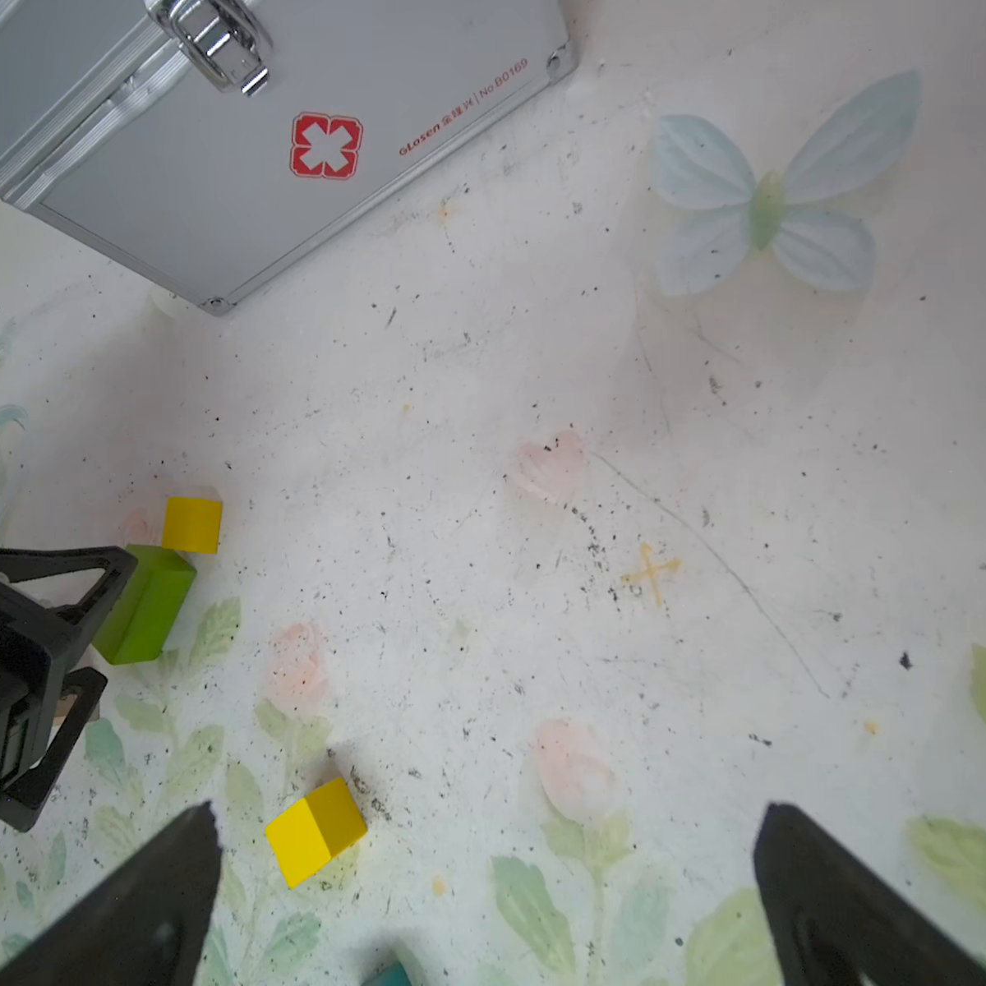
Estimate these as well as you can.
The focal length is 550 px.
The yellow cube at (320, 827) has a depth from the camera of 26.0 centimeters.
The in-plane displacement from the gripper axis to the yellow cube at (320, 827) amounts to 7.8 centimeters to the left and 14.9 centimeters down.
